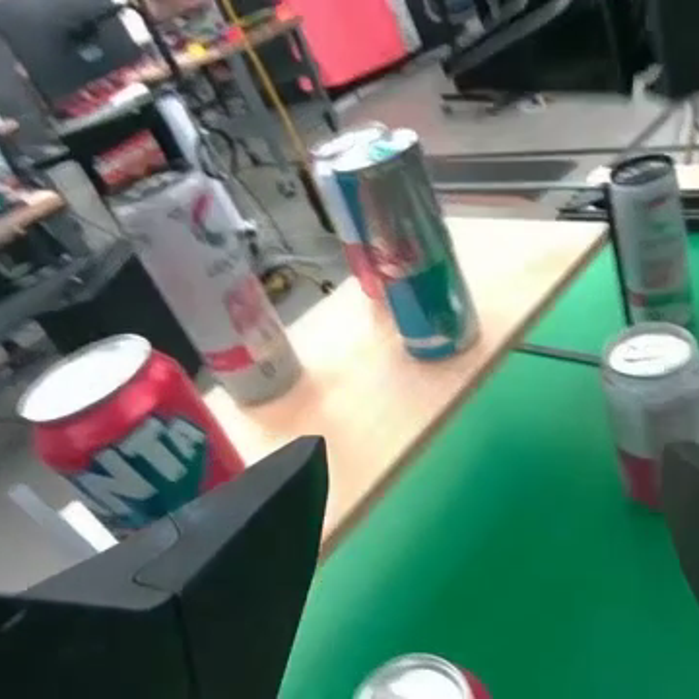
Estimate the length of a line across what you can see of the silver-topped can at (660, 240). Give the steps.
Actual size ≈ 5.8 cm
Edges: (621, 248), (686, 236)
Size in pixels = √((686 - 621)² + (248 - 236)²) = 66 px
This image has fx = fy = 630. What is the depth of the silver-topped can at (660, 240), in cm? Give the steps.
Distance from the camera = focal length × actual size / size in pixels = 630 × 5.8 / 66 = 55.4 cm
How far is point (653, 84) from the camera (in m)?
0.26
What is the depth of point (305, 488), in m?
0.09
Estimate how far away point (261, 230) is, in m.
3.86
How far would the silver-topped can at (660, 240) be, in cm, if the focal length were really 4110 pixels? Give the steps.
Distance from the camera = focal length × actual size / size in pixels = 4110 × 5.8 / 66 = 361.2 cm
